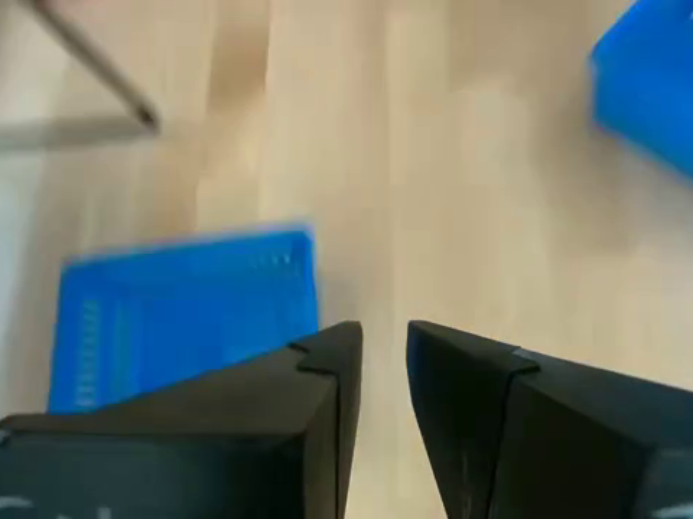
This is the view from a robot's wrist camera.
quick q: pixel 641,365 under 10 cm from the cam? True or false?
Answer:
false
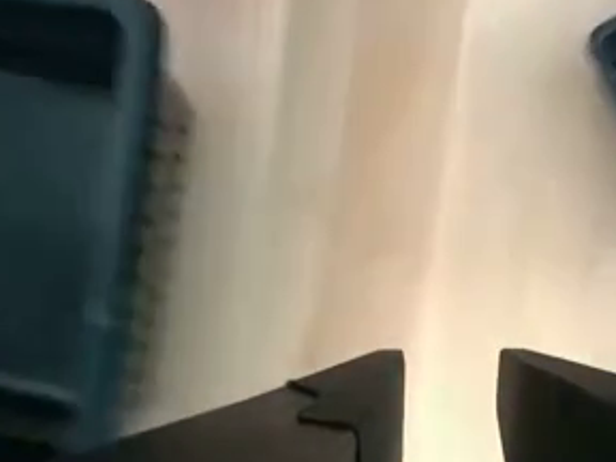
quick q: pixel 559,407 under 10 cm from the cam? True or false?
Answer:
true
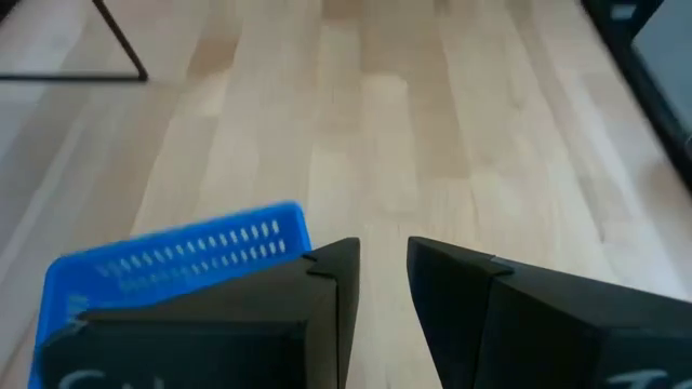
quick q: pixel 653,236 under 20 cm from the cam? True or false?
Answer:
false
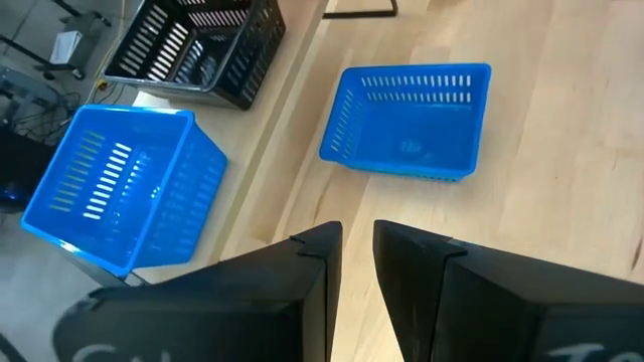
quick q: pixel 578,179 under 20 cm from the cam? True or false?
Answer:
false
